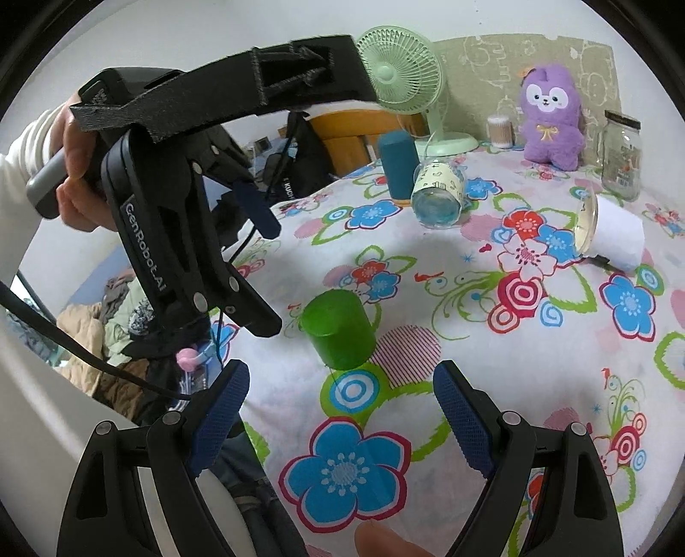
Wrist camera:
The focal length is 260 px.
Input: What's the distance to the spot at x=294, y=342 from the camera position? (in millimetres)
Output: I'd say 253 millimetres.
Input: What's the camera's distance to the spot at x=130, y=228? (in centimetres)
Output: Depth: 7.0 centimetres.
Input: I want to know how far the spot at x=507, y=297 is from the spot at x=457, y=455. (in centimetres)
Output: Approximately 14.2 centimetres.
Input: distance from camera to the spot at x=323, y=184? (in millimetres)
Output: Depth: 1107 millimetres.
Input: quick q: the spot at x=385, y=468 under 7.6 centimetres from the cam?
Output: Nope
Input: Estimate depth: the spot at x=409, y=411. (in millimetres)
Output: The camera is 168 millimetres from the spot at x=409, y=411.
